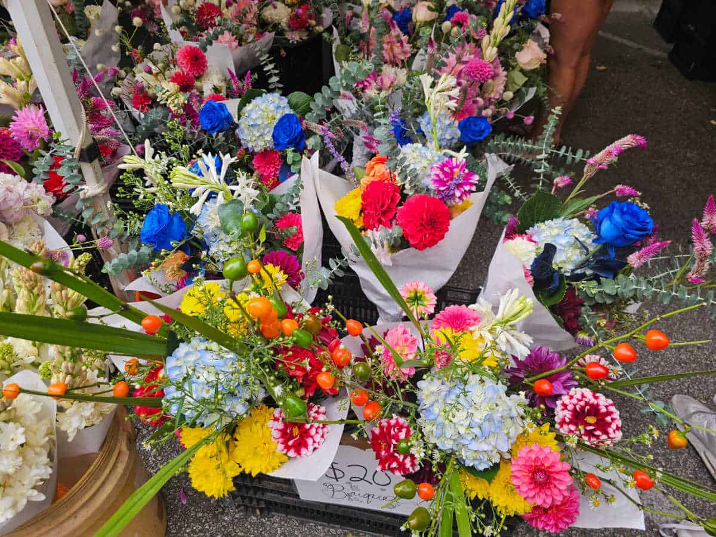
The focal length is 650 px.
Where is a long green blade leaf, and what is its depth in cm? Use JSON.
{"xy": [379, 269], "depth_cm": 80.0}
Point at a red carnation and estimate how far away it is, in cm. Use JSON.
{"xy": [423, 221], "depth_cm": 98.1}
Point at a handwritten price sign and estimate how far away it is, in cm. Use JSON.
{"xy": [355, 484], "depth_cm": 104.7}
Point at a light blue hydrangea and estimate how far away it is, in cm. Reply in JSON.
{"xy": [470, 417], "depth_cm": 81.5}
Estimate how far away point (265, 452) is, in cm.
92.5
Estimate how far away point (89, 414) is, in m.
0.95
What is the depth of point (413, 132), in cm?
124.9
